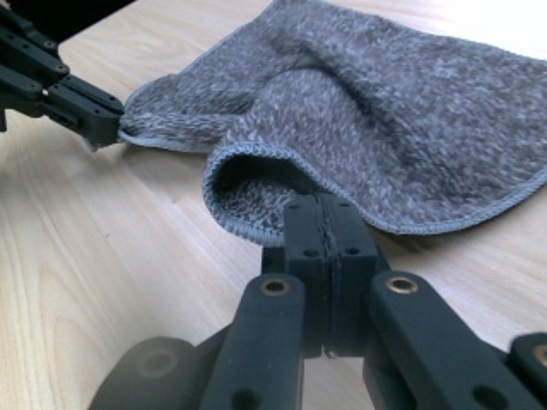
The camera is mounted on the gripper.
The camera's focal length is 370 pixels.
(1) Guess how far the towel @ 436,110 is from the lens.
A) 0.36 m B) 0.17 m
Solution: B
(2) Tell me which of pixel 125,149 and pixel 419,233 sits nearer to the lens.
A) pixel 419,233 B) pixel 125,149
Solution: A
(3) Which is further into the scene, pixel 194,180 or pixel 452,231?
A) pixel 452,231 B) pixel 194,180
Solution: B
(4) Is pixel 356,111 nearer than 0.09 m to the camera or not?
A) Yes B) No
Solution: B
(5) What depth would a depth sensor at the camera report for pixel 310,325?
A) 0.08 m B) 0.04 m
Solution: A
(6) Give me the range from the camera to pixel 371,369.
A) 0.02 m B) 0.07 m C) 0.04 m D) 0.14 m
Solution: B
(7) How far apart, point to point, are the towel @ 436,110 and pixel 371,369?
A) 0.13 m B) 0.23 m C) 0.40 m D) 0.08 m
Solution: A
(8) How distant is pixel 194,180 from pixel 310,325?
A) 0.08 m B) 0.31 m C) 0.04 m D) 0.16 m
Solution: D
